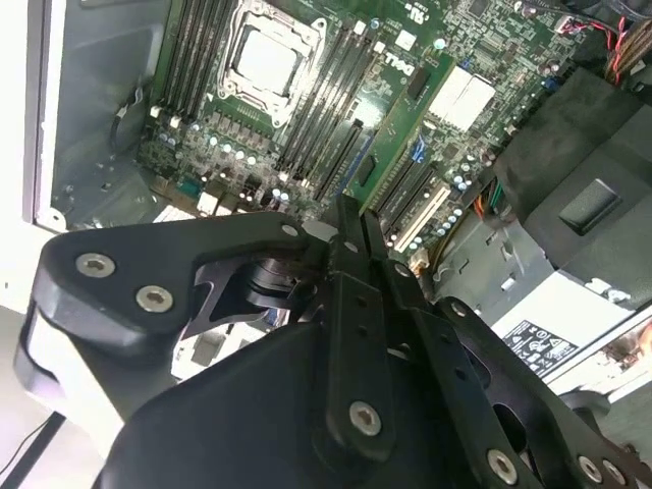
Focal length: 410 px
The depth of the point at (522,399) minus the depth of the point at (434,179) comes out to -0.292 m.
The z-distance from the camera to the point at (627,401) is 1.733 m.
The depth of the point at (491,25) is 0.312 m.
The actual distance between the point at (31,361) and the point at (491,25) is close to 0.356 m.
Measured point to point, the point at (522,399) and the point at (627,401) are 2.170 m apart.
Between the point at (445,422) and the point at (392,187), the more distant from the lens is the point at (392,187).
